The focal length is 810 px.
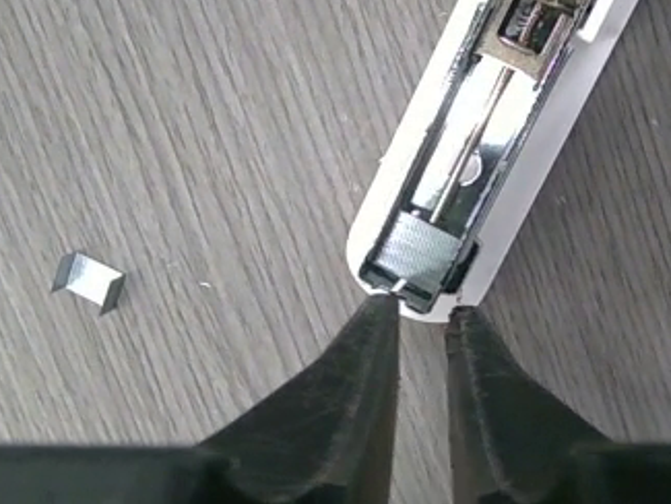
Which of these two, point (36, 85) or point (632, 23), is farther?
point (36, 85)

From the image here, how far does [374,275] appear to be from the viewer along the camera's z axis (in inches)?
5.61

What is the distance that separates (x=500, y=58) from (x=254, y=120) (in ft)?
0.205

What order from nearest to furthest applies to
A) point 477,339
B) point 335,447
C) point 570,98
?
point 335,447
point 477,339
point 570,98

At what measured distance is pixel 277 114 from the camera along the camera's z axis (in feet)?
0.558

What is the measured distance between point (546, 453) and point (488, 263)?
0.076m

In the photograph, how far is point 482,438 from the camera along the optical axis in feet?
0.271

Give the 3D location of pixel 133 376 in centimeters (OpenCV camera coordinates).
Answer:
(-4.6, 2.8, 19.3)

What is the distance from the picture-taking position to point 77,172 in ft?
0.609

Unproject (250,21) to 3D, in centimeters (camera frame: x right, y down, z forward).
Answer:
(-1.7, -4.7, 16.7)

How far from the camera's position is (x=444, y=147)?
13.4 centimetres

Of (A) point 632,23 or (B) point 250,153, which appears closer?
(A) point 632,23

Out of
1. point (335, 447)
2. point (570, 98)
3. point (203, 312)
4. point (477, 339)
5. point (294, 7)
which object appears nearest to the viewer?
point (335, 447)

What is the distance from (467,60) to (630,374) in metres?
0.075

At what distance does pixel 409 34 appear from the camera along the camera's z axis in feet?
0.521

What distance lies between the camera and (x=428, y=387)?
0.569ft

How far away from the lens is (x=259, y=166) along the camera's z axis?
0.174 m

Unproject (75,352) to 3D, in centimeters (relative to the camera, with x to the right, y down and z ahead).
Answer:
(-5.9, 2.3, 19.6)

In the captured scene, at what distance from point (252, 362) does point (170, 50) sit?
69 mm

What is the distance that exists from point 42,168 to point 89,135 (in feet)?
0.047

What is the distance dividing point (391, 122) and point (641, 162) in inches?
1.98

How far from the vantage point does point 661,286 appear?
15.5 cm

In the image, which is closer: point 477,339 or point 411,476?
point 477,339
